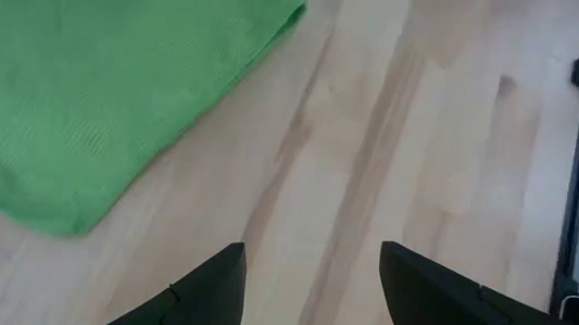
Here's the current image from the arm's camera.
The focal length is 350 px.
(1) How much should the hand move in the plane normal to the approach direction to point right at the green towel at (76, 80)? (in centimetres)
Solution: 11.1 centimetres to the left; 5.1 centimetres up
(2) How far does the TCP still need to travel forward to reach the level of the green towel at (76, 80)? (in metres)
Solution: 0.083 metres
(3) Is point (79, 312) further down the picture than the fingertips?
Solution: yes
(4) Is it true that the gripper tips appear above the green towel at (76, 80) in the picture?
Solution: no
